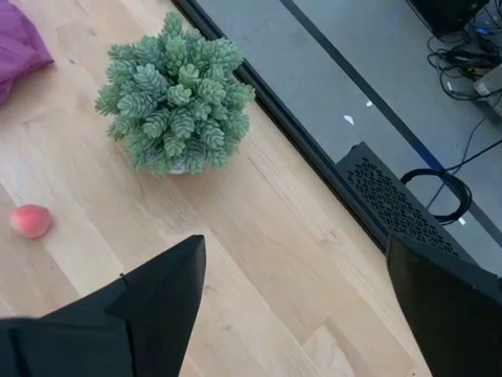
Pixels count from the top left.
(1) Seen in this image, does the ball at pixel (29, 216) lie right or left of the gripper?
Solution: left
(2) Advancing 400 mm: do the gripper fingertips pass the ball at pixel (29, 216)? Write 1 for yes and 0 for no.
Solution: 1
